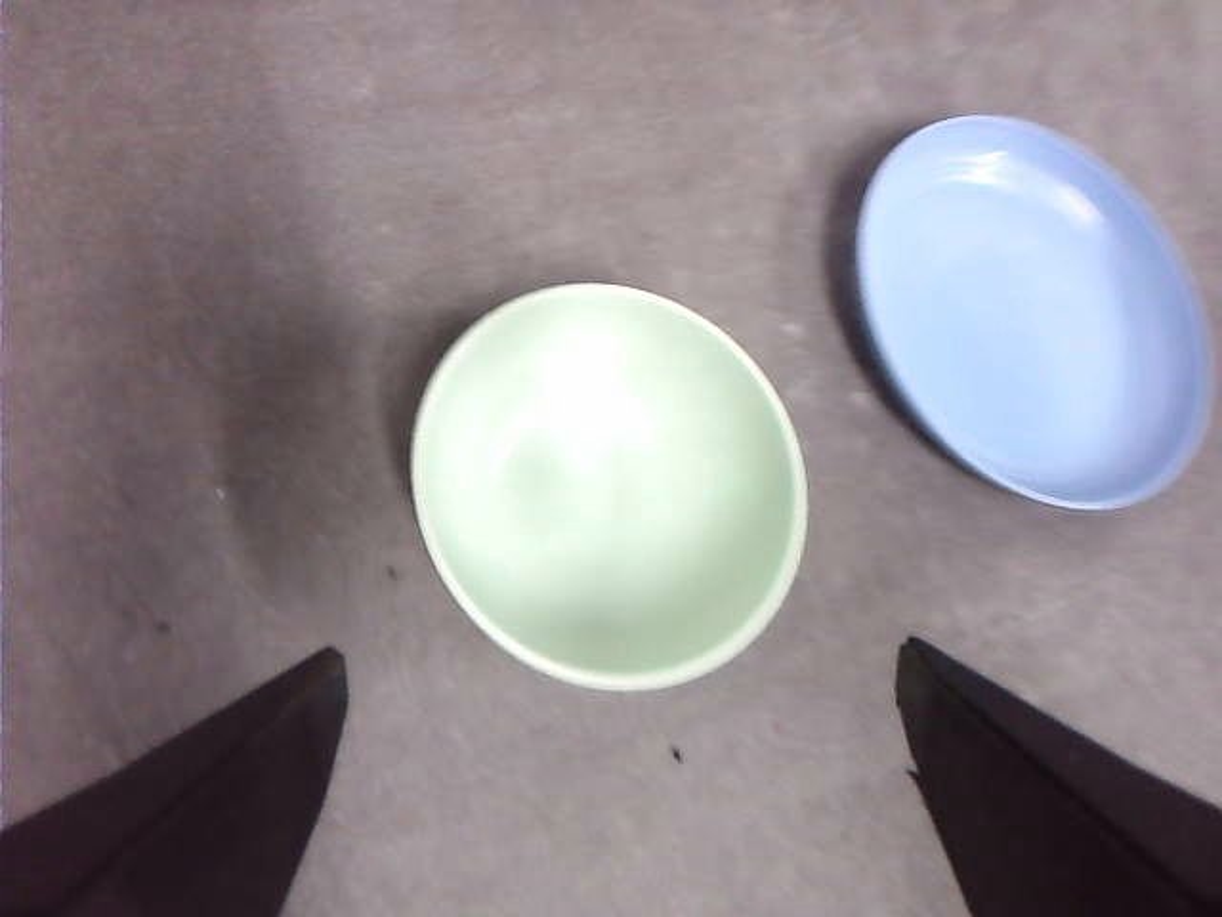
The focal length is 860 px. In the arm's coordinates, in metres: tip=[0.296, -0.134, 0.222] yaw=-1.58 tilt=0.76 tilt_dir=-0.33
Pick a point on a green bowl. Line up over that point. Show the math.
Green bowl: at (608, 476)
Going straight down, the gripper lands at: (469, 735)
Error right in the image ≈ 0.047 m
Error up in the image ≈ 0.096 m
Image right, in the arm's axes = (cos(yaw), sin(yaw)) = (cos(-1.58), sin(-1.58)) = (-0.009, -1.000)
Image up, in the arm's axes = (-sin(yaw), cos(yaw)) = (1.000, -0.009)
Move = error right * image right + error up * image up = 0.047 * (-0.009, -1.000) + 0.096 * (1.000, -0.009) = (0.096, -0.048) m
Goal = tip + move = (0.296, -0.134) + (0.096, -0.048) = (0.392, -0.182) m
Distance to move = sqrt(0.096^2 + (-0.048)^2) = 0.107 m
Lined up before the move (within 0.02 m)? 0.107 >= 0.02, so no
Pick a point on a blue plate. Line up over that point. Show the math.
Blue plate: at (1037, 329)
Going straight down, the gripper lands at: (469, 735)
Error right in the image ≈ 0.268 m
Error up in the image ≈ 0.193 m
Image right, in the arm's axes = (cos(yaw), sin(yaw)) = (cos(-1.58), sin(-1.58)) = (-0.009, -1.000)
Image up, in the arm's axes = (-sin(yaw), cos(yaw)) = (1.000, -0.009)
Move = error right * image right + error up * image up = 0.268 * (-0.009, -1.000) + 0.193 * (1.000, -0.009) = (0.191, -0.270) m
Goal = tip + move = (0.296, -0.134) + (0.191, -0.270) = (0.487, -0.404) m
Distance to move = sqrt(0.191^2 + (-0.270)^2) = 0.331 m
Lined up before the move (within 0.02 m)? 0.331 >= 0.02, so no
